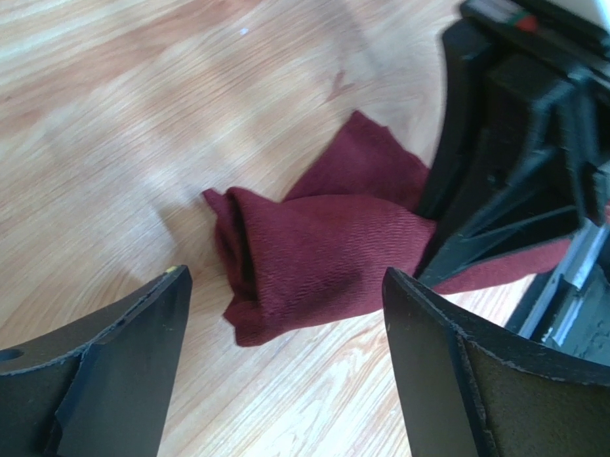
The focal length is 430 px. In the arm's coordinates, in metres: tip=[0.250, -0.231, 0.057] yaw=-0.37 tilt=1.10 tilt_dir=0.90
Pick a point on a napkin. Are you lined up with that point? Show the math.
Napkin: pixel (325, 252)
Where the gripper would land if lowered vertically: (261, 281)
Offset right in the image ≈ 0.025 m
Offset up in the image ≈ 0.012 m
Image right, in the arm's axes = (cos(yaw), sin(yaw)) = (cos(-0.37), sin(-0.37)) = (0.932, -0.362)
Image up, in the arm's axes = (-sin(yaw), cos(yaw)) = (0.362, 0.932)
Move = offset right × image right + offset up × image up = 0.025 × (0.932, -0.362) + 0.012 × (0.362, 0.932) = (0.028, 0.002) m
Goal = tip + move = (0.250, -0.231) + (0.028, 0.002) = (0.278, -0.229) m
Distance to move = √(0.028² + 0.002²) = 0.028 m
Lined up (within 0.02 m)? 0.028 ≥ 0.02, so no
